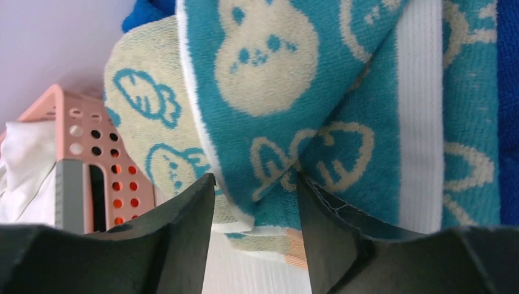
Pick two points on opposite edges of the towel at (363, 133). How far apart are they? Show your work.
Physical span: about 21.7 cm
Edges: (120, 133), (496, 133)
Span in pixels = 496 - 120 = 376 px
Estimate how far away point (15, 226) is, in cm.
3.5
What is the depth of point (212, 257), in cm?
20.6
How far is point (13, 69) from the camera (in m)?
0.212
